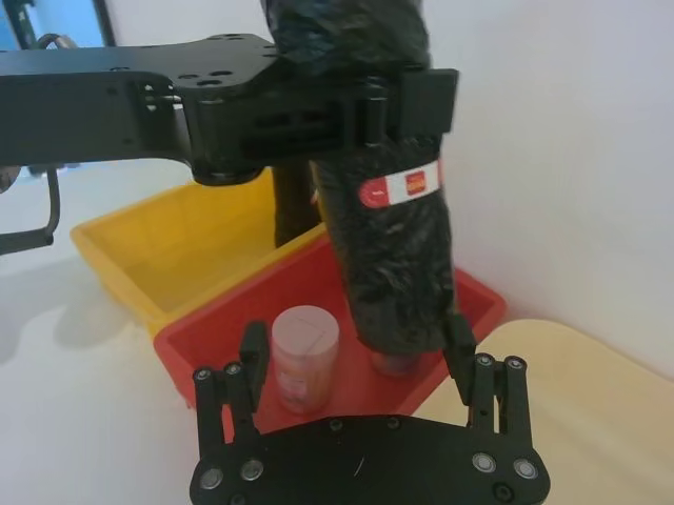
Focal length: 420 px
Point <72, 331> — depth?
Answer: 0.387 m
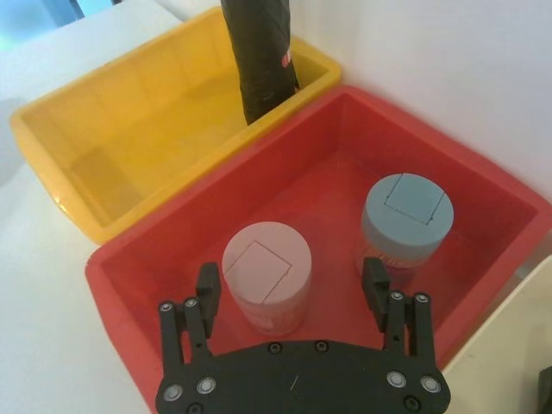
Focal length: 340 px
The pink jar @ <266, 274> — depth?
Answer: 0.181 m
